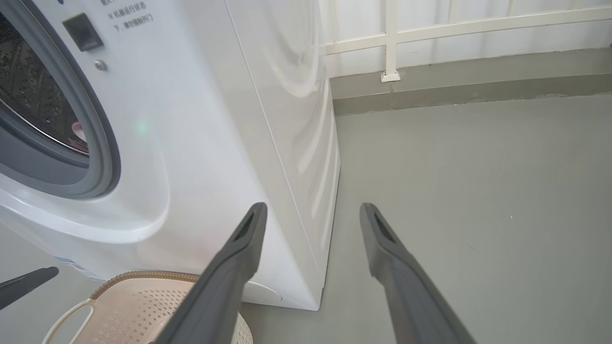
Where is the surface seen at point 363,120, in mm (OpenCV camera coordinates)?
(218, -200, 883)

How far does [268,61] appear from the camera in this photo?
22.4 centimetres

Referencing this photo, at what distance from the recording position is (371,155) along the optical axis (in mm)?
729

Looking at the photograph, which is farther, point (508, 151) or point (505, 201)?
point (508, 151)

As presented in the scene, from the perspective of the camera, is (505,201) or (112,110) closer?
(112,110)

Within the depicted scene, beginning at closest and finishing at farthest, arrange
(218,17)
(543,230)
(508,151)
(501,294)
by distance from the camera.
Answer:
1. (218,17)
2. (501,294)
3. (543,230)
4. (508,151)

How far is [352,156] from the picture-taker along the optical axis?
0.74m

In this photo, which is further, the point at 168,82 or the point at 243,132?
the point at 243,132

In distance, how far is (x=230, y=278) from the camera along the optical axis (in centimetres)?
6.6

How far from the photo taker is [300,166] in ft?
1.03

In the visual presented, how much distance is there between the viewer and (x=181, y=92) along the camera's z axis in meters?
0.16

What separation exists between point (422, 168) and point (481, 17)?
64.6cm

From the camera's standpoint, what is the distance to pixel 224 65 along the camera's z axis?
15.7 cm

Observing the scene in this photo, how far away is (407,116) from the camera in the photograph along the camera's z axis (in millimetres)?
843

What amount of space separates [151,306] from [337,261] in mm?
384

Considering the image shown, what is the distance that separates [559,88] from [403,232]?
2.617ft

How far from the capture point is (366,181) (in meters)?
0.65

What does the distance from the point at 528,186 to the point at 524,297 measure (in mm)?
285

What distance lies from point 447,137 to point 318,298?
0.62 meters

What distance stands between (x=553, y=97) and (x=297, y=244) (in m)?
1.03

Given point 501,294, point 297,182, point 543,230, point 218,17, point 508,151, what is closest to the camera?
point 218,17

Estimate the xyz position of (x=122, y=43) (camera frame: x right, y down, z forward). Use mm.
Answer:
(-114, -81, 139)

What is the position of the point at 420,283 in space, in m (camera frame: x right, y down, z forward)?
(0.032, 0.031, 0.064)
